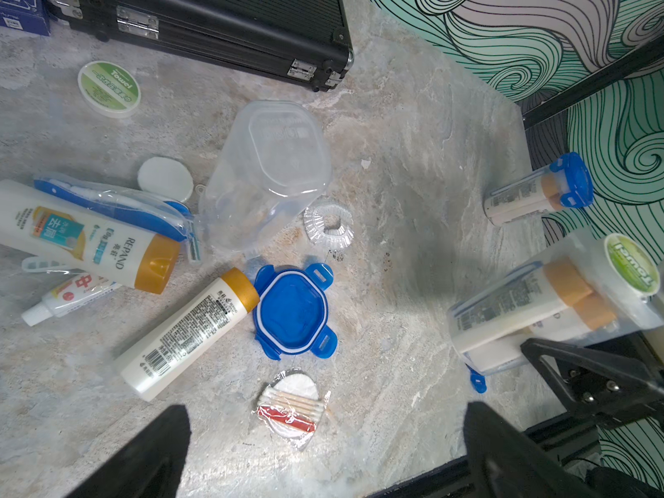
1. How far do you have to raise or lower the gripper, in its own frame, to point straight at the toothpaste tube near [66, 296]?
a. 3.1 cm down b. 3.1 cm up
a. 3.1 cm down
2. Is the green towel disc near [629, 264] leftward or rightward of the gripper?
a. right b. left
a. right
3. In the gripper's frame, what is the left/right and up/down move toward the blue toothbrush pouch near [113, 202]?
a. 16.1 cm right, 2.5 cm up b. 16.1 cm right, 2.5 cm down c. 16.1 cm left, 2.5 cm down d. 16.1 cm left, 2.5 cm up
d. 16.1 cm left, 2.5 cm up
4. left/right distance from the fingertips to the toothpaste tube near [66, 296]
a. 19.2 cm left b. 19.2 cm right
a. 19.2 cm left
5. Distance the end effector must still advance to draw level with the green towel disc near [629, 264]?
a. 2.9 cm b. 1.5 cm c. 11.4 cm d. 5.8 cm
c. 11.4 cm
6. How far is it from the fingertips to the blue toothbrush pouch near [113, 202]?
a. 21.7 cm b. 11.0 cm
a. 21.7 cm
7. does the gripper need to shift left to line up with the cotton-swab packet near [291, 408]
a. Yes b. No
a. Yes
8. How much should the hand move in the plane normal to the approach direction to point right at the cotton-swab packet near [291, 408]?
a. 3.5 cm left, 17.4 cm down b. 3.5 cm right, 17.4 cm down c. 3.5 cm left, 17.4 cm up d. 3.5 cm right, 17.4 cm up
a. 3.5 cm left, 17.4 cm down
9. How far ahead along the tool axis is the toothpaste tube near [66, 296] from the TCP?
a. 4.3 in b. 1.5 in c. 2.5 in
a. 4.3 in
